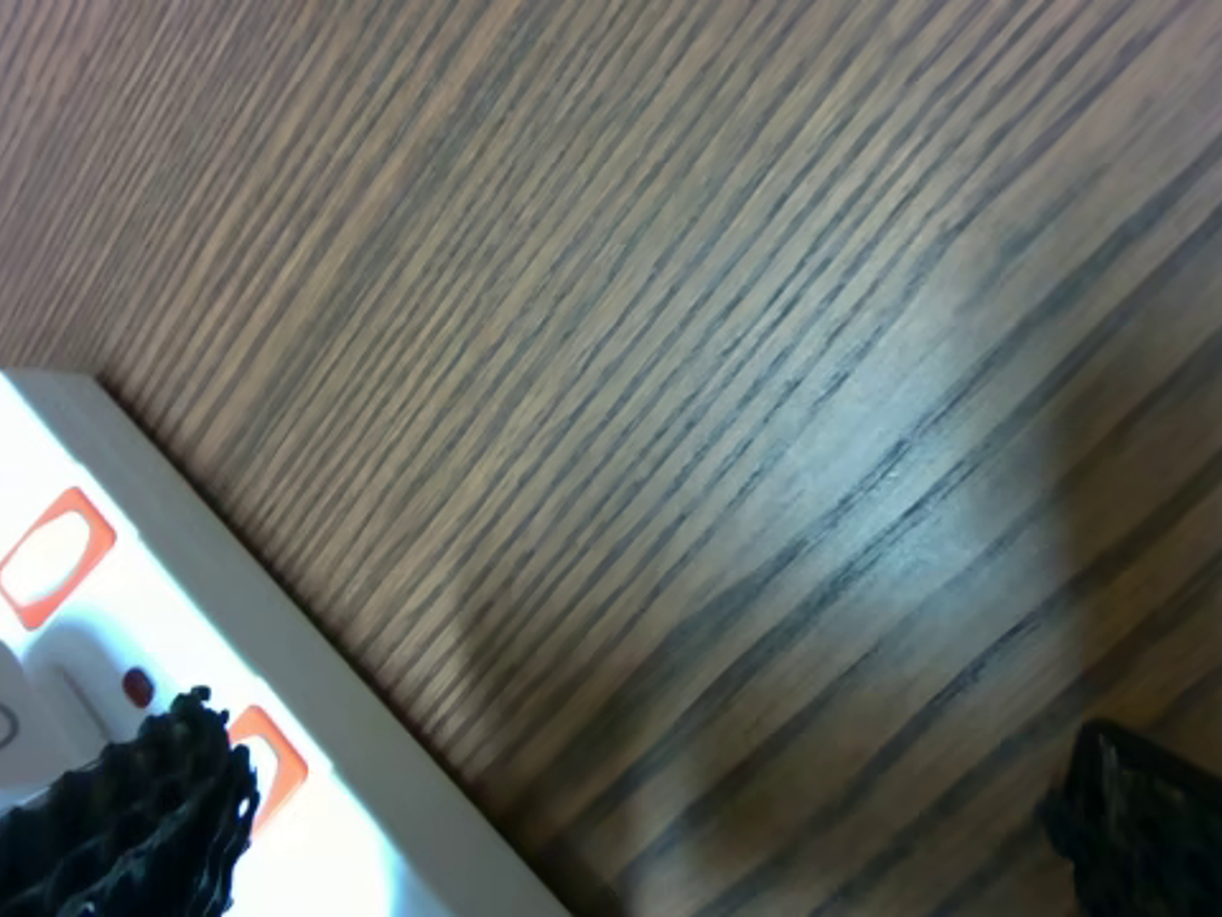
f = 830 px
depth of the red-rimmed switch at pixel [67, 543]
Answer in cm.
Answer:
About 13.9 cm.
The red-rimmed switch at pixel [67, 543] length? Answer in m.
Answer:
I'd say 0.021 m.
